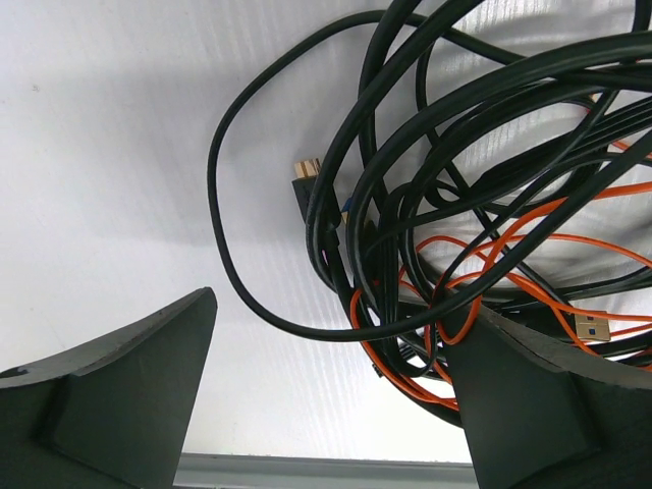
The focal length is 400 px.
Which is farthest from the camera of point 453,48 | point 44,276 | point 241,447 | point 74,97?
point 241,447

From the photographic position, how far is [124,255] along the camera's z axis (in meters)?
0.178

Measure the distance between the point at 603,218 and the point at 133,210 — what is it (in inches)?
7.15

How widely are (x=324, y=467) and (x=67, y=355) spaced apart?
0.689 feet

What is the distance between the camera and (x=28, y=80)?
14.0 cm

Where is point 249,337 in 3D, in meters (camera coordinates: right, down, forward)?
(-0.039, 0.043, 0.198)

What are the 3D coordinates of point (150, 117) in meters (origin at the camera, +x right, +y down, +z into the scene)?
(-0.064, -0.048, 0.142)

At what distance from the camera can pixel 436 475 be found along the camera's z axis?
245mm

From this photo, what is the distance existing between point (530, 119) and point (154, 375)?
0.134 metres

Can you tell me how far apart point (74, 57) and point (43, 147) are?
40 mm

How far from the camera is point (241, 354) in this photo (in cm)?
20.5

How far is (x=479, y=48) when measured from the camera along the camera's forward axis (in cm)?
11.2

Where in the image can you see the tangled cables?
(458, 153)

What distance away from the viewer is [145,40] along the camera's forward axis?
0.421 feet

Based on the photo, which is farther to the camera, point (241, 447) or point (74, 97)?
point (241, 447)

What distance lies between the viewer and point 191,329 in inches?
4.88

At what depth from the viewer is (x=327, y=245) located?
14.1 cm
